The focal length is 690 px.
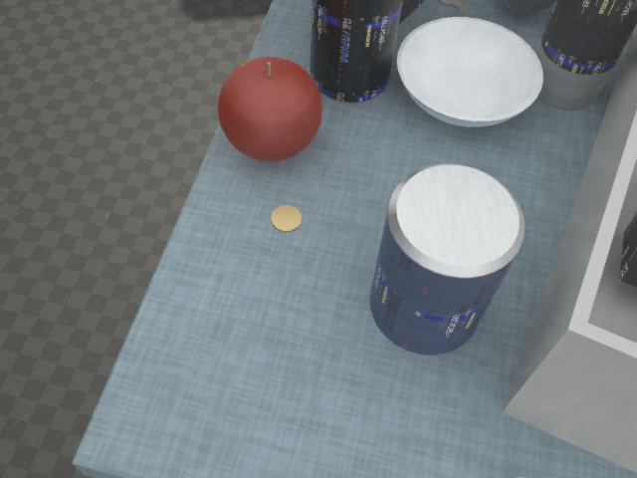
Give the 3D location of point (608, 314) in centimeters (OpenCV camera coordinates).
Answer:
(19.4, 5.0, 46.4)

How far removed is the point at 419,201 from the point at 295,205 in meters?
0.148

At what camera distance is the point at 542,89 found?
56.2cm

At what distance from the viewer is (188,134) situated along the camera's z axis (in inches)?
56.70

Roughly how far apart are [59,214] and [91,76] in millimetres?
366

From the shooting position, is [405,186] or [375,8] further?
[375,8]

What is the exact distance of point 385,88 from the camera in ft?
1.859

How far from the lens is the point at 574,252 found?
0.409 m

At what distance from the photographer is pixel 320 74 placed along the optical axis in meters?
0.545

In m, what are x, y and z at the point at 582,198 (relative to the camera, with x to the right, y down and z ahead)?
(0.182, -0.028, 0.477)

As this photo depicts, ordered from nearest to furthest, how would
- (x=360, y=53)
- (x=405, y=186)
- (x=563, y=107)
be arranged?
(x=405, y=186) < (x=360, y=53) < (x=563, y=107)

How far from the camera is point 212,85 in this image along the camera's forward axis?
151.8 cm

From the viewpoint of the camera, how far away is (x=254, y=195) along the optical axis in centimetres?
50.9

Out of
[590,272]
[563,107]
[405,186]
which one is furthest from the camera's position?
[563,107]

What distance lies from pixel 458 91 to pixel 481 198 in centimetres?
21.5

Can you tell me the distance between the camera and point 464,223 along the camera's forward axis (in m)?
0.369

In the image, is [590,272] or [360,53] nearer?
[590,272]

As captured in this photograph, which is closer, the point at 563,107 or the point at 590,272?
the point at 590,272

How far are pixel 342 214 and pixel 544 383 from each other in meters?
0.190

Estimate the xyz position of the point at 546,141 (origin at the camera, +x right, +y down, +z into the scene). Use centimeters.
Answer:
(18.0, -7.6, 54.7)

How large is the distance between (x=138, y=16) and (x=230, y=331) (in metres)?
1.361

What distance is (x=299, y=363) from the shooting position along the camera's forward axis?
1.445ft

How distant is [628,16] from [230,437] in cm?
39.2
